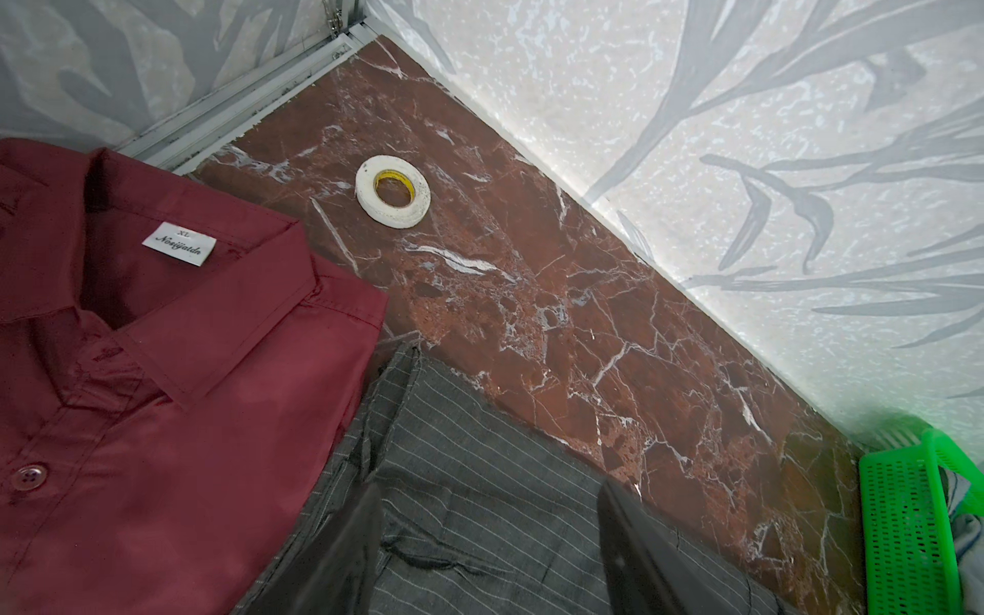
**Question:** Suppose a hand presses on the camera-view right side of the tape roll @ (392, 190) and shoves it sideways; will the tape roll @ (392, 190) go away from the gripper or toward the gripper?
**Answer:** away from the gripper

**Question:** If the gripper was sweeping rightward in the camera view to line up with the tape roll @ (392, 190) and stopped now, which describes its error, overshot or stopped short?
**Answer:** overshot

